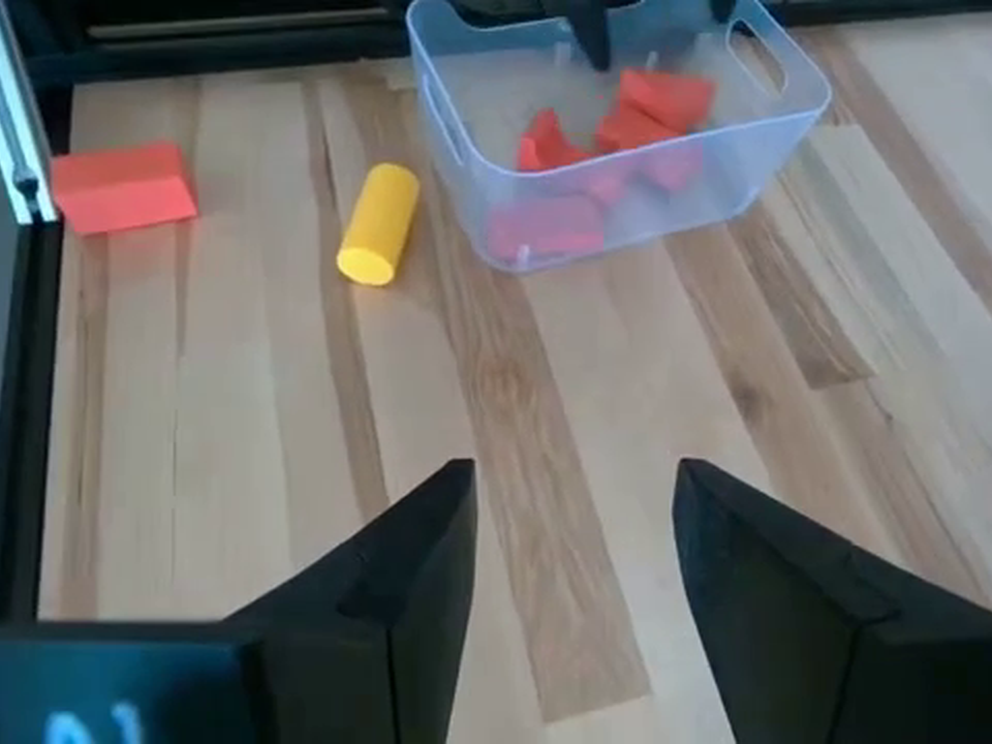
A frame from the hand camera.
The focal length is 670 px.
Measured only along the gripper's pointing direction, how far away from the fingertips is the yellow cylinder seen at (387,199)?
Around 26.4 centimeters
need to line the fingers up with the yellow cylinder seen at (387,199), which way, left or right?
Left
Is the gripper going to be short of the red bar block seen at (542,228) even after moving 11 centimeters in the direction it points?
Yes
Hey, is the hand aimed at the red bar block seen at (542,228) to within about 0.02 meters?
Yes
